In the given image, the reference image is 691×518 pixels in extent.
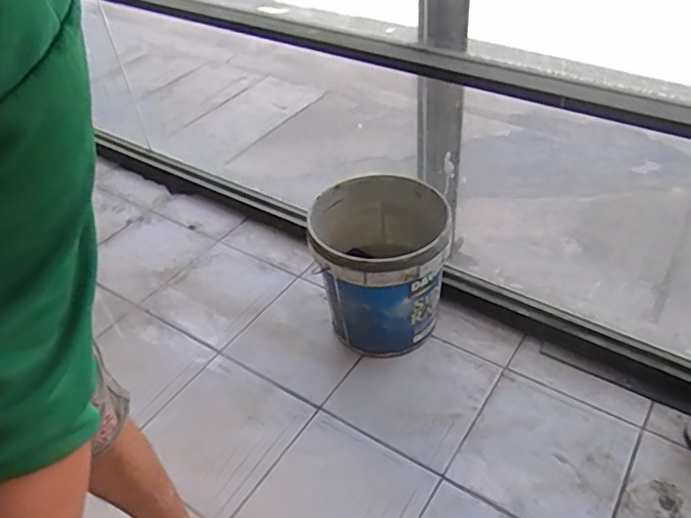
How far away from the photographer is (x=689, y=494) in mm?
1022

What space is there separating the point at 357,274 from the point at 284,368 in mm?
366

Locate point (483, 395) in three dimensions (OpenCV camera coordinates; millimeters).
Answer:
(305, 301, 1243)

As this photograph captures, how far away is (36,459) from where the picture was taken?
12.40 inches

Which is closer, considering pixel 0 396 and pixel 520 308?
pixel 0 396

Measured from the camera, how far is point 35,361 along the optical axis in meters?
0.280

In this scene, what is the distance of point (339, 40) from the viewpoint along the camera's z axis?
126.2 cm

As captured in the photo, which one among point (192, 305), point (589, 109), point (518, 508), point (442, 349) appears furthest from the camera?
point (192, 305)

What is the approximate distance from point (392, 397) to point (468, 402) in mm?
168

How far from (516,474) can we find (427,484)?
0.174 m

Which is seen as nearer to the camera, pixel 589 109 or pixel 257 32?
pixel 589 109

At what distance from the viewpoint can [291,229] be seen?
1763 millimetres

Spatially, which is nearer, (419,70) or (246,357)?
(419,70)

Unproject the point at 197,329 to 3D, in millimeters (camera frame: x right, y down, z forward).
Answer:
(-390, 188, 1542)

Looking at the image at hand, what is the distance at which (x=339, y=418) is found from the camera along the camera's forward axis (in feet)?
4.062

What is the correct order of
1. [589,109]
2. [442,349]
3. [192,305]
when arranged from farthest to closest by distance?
1. [192,305]
2. [442,349]
3. [589,109]

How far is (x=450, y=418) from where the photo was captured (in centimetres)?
121.6

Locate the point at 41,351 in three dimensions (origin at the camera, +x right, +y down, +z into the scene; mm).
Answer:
(-145, 45, 283)

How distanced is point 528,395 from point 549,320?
0.661ft

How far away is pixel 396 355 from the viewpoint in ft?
4.451

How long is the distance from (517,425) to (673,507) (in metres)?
0.314

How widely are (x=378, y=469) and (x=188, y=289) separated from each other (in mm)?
838

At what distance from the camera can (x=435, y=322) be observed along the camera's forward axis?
1401 mm
